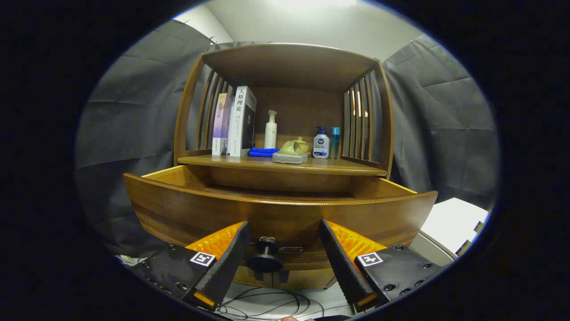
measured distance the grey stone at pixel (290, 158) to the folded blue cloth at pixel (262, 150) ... 17 cm
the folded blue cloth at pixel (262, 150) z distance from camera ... 48 cm
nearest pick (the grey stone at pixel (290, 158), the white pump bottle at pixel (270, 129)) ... The grey stone
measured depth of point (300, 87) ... 58 cm
